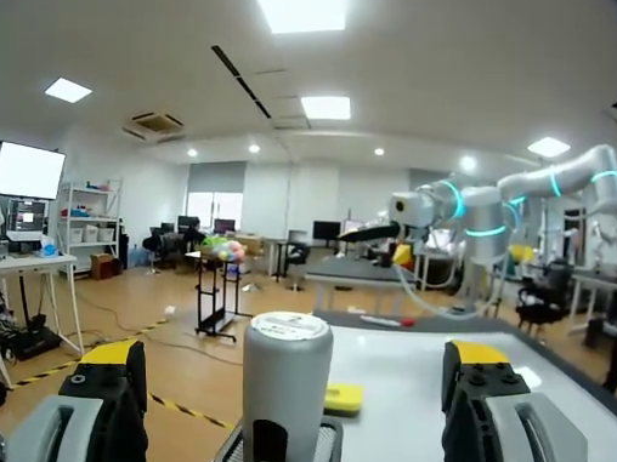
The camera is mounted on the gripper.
From where this photo was taken, how far away is pixel (366,32)? (Unit: metres)
About 1.61 m
Which has the larger distance to the camera, pixel (396,163) or pixel (332,295)?
Pixel (396,163)
What distance is there between pixel (366,32) and pixel (332,295)? (Unit: metres)
About 2.66 m
Tell me if pixel (181,287) is farther away than pixel (129,355). Answer yes or no.
Yes
Which of the two, pixel (129,334) or pixel (464,96), is further from the camera?
Pixel (464,96)
I want to know how far pixel (464,96) is from pixel (181,287). (Unit: metres)
About 4.63 m
